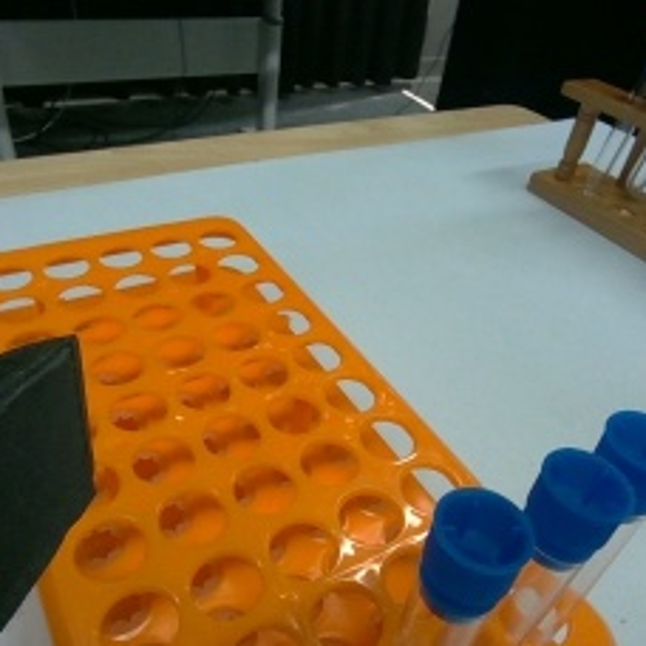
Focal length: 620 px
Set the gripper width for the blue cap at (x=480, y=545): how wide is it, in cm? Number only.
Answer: 1.4
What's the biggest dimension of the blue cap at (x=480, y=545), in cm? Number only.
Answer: 2.1
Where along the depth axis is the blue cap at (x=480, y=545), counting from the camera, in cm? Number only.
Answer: 9.8
